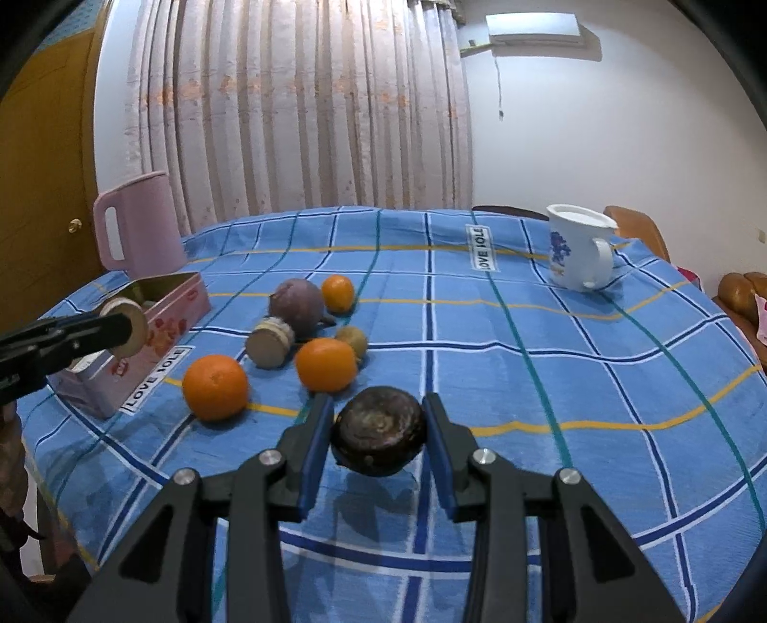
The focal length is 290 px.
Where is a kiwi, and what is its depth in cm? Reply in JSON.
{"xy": [353, 338], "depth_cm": 20.6}
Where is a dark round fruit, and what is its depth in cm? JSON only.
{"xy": [379, 430], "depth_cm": 10.1}
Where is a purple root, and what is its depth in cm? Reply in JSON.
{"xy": [296, 301], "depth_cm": 22.6}
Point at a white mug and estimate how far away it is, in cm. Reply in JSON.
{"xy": [578, 254], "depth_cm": 28.4}
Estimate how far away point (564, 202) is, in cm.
188.7
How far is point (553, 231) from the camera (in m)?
0.305
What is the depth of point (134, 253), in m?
0.419
